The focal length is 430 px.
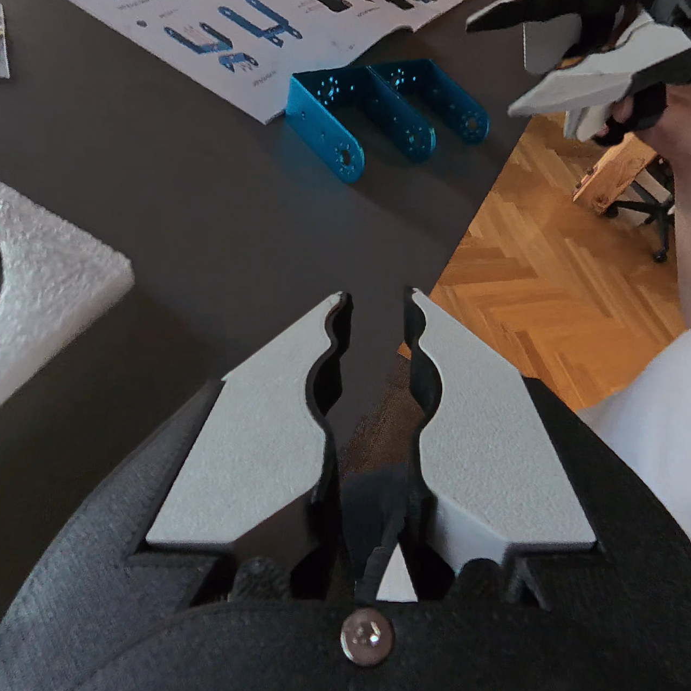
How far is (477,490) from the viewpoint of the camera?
70 mm

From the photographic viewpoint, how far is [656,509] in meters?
0.065

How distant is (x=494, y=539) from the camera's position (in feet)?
0.207

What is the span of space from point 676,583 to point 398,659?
3.9cm

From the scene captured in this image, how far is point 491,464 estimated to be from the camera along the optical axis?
74 millimetres

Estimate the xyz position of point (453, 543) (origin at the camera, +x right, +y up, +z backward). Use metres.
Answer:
(0.018, -0.032, -0.070)

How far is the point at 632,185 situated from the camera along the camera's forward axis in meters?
2.661

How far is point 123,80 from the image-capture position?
0.225m

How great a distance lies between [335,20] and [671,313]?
8.683 ft

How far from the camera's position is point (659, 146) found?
0.292 metres

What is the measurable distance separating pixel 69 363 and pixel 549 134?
3.481 meters

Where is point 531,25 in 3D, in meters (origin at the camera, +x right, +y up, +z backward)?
(0.121, 0.206, -0.262)

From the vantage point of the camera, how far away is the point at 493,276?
1984 mm

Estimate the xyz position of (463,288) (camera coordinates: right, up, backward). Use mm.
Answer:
(542, 260, -1890)

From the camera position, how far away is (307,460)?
7.8 centimetres

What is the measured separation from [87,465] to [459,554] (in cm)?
11.4
